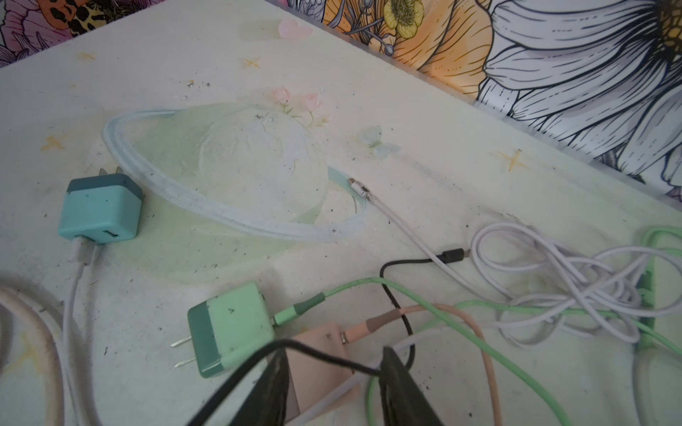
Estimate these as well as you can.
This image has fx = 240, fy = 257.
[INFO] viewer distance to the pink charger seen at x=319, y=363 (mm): 141
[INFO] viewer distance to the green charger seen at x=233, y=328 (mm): 147
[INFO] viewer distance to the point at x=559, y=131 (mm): 296
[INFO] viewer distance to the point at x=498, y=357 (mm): 166
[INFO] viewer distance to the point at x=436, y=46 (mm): 317
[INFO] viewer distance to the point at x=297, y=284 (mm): 186
